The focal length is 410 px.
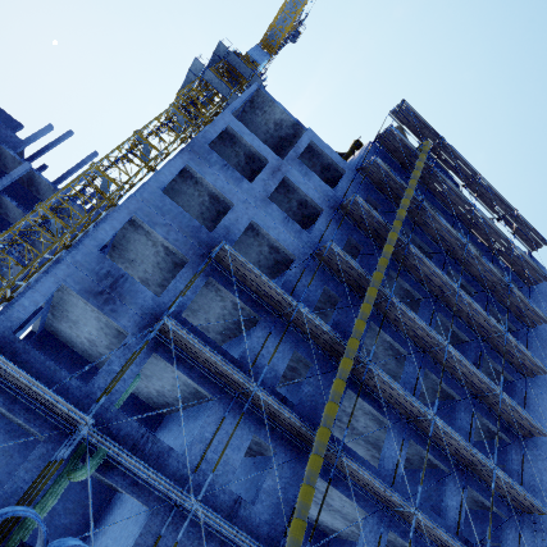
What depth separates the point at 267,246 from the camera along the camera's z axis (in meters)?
21.3

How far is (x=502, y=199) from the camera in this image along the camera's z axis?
31.3m

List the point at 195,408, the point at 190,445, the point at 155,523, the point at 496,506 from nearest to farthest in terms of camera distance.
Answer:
the point at 155,523
the point at 190,445
the point at 195,408
the point at 496,506

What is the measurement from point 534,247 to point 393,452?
75.8ft

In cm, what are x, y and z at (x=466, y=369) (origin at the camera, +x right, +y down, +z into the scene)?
(996, 492, 2169)

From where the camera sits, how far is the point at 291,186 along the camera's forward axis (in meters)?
23.1

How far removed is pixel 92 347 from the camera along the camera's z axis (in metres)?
19.2

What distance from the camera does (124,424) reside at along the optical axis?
13.5 metres

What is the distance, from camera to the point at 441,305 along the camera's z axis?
2484cm

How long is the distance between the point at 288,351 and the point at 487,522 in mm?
14711

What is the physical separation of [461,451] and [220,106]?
35481 millimetres

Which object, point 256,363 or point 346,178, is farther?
point 346,178

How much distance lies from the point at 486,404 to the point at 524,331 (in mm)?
8360

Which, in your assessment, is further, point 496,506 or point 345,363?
point 496,506

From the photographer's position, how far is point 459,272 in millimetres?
27226

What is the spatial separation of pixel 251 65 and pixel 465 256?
29706 millimetres

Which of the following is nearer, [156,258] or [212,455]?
[212,455]

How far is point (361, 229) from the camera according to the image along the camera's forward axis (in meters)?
23.3

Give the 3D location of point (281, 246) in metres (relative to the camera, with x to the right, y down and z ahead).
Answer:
(0.36, -1.36, 20.14)

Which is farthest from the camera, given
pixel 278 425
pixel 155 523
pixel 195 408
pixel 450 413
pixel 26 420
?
pixel 450 413

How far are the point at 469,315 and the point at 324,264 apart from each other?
10.1 m

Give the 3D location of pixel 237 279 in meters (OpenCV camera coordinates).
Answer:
(-1.56, 0.25, 17.59)

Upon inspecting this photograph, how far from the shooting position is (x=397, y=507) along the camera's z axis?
16.8m
